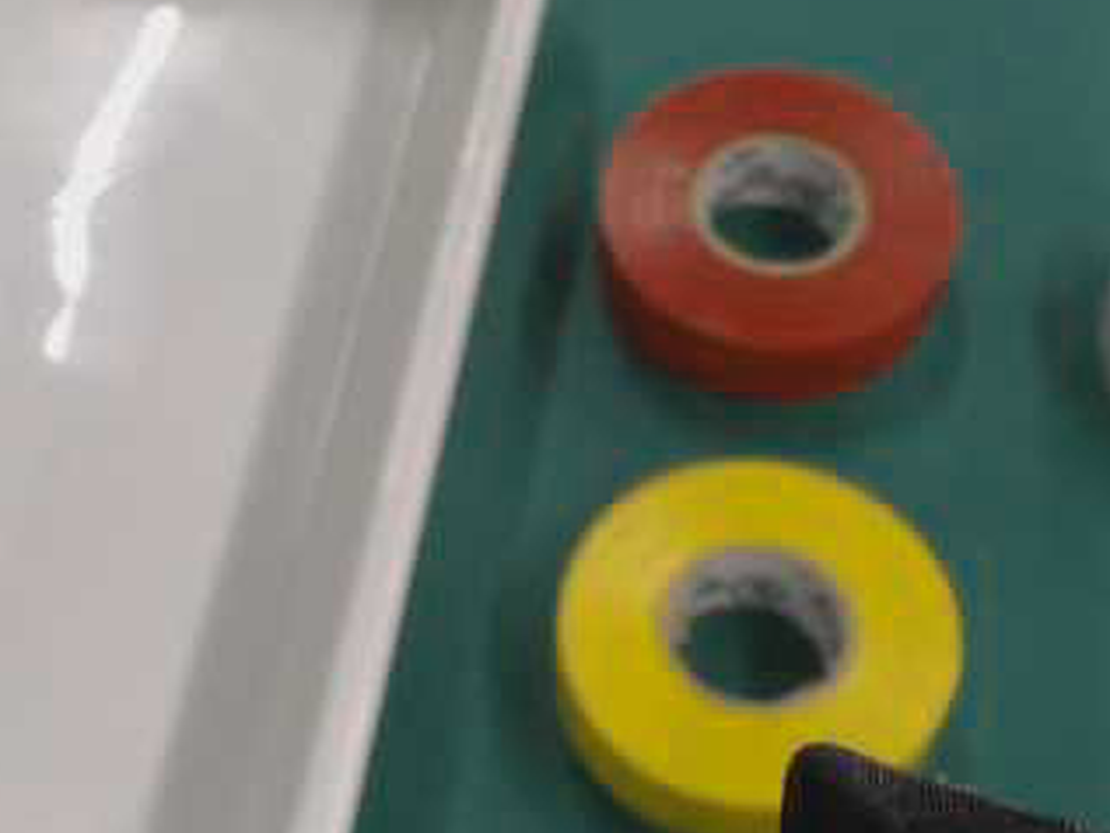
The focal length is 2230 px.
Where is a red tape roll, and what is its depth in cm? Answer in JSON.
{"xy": [782, 218], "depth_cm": 47.9}
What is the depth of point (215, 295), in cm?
47.2
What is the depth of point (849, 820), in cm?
14.7
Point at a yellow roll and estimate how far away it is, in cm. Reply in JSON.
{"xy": [719, 537], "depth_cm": 42.3}
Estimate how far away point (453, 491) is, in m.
0.45
